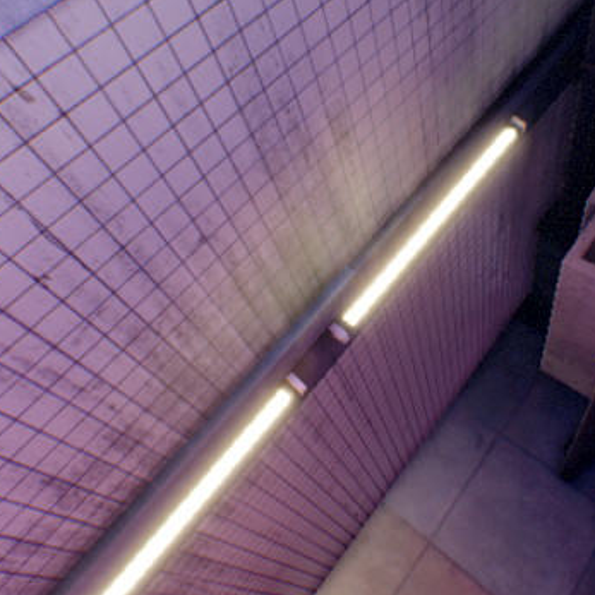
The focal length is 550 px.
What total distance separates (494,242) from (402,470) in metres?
3.22

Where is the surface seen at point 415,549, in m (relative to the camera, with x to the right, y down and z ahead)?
(1.42, 2.88, 6.55)

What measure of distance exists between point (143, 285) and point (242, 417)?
1.23 meters

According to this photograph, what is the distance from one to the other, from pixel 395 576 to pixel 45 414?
17.6ft

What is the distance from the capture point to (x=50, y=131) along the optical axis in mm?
1754

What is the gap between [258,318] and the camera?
3.05m

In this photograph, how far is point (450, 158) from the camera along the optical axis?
364 cm

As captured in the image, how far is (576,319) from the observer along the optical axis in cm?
434

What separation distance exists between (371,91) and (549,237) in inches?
167

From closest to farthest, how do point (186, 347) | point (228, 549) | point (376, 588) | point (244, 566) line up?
point (186, 347) → point (228, 549) → point (244, 566) → point (376, 588)

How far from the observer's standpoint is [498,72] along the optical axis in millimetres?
3620

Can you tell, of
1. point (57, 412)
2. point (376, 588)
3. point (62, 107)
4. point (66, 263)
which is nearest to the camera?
point (62, 107)

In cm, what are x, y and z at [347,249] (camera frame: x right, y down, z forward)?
(32, -31, 336)

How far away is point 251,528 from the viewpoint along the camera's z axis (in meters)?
4.41

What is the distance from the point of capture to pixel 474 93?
352 centimetres

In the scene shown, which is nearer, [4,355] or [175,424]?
[4,355]

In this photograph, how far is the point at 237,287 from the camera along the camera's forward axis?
279cm

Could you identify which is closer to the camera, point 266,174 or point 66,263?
point 66,263

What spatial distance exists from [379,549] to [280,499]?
2744 millimetres

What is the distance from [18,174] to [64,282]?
45 cm

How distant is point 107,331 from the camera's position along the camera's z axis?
2.35 metres

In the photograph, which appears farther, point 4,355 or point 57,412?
point 57,412

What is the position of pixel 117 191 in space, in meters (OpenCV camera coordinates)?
(-0.62, -0.39, 2.03)
